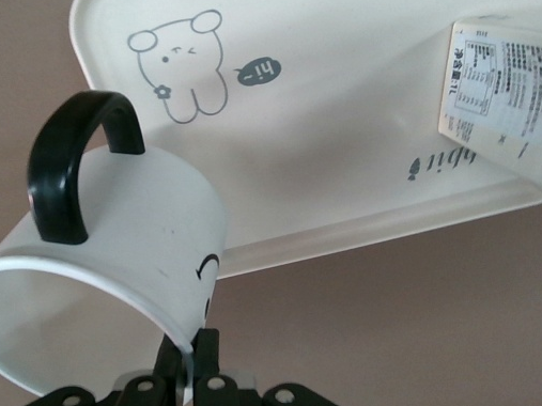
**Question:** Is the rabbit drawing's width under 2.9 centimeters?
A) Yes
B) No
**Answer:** B

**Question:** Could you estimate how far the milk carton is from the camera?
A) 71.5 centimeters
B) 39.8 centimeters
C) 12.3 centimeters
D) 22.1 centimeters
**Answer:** D

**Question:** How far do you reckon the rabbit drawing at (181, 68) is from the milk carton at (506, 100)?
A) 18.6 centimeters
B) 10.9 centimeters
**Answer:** A

